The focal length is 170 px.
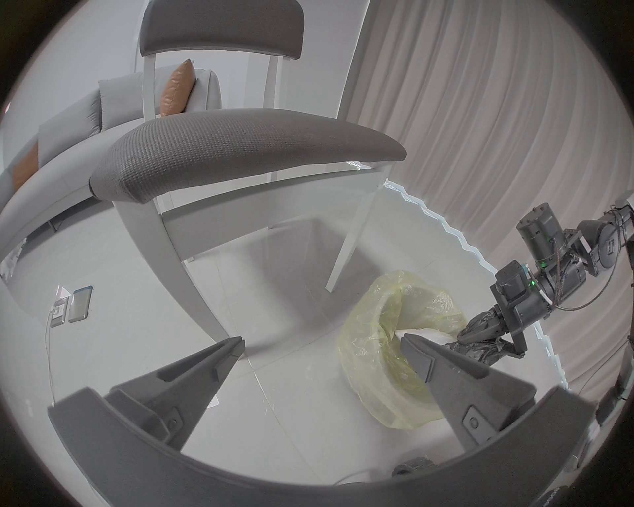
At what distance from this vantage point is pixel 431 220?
1.16 m

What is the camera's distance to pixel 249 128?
0.09m

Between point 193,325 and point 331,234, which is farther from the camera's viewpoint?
point 331,234

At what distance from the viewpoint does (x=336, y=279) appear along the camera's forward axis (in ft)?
1.62

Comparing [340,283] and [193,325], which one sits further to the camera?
[340,283]

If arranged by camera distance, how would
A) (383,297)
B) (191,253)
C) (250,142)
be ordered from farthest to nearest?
(383,297) > (191,253) > (250,142)

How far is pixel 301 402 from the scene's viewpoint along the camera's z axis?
320mm

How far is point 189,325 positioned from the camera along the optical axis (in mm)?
376

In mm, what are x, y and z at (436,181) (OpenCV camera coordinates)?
(940, -582, 1125)

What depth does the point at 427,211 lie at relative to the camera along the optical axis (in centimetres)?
123.6

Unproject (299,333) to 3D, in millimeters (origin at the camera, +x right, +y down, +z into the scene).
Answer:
(-51, 214, 439)

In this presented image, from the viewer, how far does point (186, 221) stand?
102 mm

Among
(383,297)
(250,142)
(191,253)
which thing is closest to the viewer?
(250,142)

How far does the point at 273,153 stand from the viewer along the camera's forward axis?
10.3cm

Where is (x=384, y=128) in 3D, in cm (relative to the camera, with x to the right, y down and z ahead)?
(62.7, -119.0, 131.7)

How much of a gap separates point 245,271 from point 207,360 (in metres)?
0.51

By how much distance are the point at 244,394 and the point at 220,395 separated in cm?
5.9

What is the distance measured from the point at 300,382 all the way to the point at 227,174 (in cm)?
44.3

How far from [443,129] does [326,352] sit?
5.152 ft

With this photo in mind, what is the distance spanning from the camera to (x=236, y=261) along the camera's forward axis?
55.5 cm

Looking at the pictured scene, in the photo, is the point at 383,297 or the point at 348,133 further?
the point at 383,297

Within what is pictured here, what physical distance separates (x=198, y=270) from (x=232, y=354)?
547 millimetres

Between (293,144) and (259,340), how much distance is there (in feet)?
1.45
